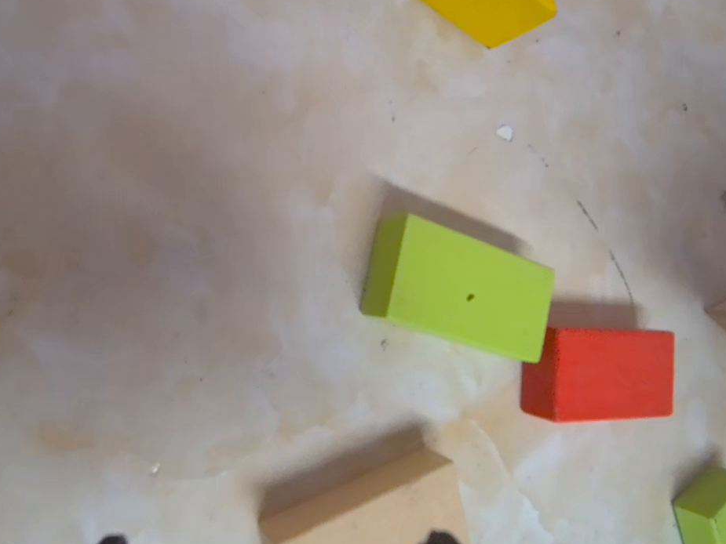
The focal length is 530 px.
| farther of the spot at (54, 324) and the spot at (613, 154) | spot at (613, 154) |
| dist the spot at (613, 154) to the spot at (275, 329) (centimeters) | 15.3 |
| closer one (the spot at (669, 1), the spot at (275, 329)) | spot at (275, 329) |
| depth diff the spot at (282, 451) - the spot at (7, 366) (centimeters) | 3.8 |
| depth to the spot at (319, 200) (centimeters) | 15.8 |
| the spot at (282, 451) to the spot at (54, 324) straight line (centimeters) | 7.1 |
